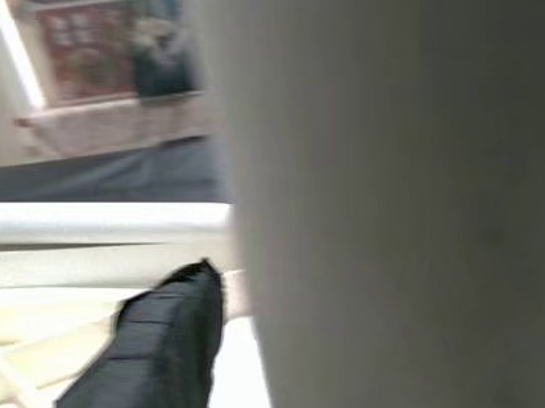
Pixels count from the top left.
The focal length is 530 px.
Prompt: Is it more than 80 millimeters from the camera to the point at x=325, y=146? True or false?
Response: False.

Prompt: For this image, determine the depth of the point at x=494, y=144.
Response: Close to 44 millimeters.

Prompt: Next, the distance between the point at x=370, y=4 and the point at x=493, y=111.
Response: Roughly 13 millimeters.

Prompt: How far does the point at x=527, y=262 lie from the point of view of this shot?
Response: Somewhere near 48 millimeters.

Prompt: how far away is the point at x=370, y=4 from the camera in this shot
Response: It's about 41 millimeters away.

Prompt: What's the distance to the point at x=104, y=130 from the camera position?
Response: It's 1056 millimeters away.

